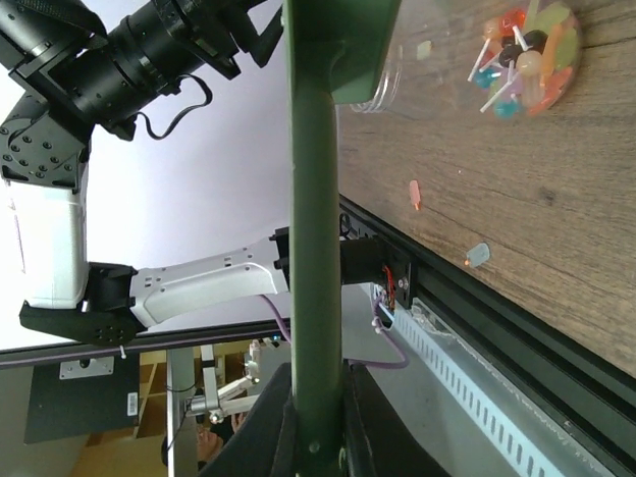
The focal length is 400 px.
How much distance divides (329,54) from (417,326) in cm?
43.4

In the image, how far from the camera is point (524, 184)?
0.289 meters

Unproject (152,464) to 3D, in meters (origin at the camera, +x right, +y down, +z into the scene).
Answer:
(-1.421, 1.937, 3.357)

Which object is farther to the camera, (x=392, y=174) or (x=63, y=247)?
(x=392, y=174)

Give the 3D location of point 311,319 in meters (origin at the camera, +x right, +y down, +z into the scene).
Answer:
(-0.001, 0.015, 0.074)

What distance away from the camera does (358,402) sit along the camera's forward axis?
7.1cm

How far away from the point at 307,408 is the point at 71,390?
1.076 meters

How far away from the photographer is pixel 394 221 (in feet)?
1.731

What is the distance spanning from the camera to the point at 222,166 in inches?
30.66

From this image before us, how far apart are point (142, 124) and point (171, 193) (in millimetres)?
134

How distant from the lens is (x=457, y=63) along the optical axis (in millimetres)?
336

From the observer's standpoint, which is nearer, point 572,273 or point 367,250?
point 572,273

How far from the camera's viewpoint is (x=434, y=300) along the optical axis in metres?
0.438

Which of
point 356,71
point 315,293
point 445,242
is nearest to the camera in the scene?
point 315,293

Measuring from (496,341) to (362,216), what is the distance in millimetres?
353

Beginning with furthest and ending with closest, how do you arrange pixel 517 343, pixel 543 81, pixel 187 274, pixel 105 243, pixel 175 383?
pixel 175 383, pixel 105 243, pixel 187 274, pixel 517 343, pixel 543 81

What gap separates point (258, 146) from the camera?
0.785 metres

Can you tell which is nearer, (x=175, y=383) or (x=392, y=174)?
(x=392, y=174)

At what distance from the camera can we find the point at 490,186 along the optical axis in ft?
1.072

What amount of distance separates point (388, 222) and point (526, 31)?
325 millimetres

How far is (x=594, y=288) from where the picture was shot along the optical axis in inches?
9.39

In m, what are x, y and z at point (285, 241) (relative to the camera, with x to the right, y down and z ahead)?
(-0.042, 0.003, 0.520)

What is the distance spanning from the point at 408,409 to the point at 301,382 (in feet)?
1.664
